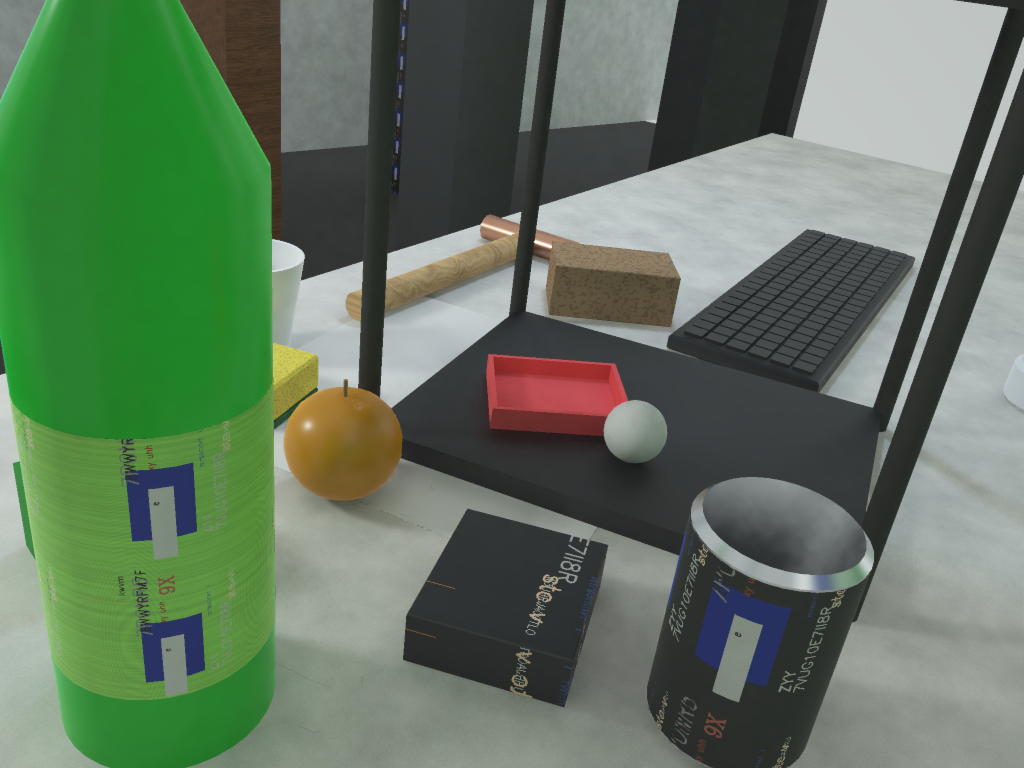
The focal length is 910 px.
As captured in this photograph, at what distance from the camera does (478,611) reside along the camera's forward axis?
423 millimetres

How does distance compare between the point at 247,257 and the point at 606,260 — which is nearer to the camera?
the point at 247,257

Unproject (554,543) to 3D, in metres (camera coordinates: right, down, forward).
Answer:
(0.022, 0.083, 0.475)

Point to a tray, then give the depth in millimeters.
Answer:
(551, 394), 646 millimeters

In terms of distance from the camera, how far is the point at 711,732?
1.252ft

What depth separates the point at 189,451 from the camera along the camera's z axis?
302 mm

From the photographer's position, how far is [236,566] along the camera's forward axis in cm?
33.8

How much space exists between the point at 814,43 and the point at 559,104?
183.2 centimetres

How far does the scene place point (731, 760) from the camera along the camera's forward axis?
1.260ft

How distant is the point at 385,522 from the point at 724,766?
228mm

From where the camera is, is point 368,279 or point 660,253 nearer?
point 368,279

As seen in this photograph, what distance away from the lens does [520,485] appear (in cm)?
55.3

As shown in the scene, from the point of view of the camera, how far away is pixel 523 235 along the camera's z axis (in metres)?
0.748

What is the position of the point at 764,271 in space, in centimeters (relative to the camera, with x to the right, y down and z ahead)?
(26.1, -11.6, 94.3)

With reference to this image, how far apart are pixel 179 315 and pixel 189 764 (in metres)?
0.196

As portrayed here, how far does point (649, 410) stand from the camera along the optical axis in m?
0.565

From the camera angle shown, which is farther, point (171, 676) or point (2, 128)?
point (171, 676)

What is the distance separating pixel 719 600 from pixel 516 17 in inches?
78.92

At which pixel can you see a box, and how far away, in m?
(611, 284), 0.807 m
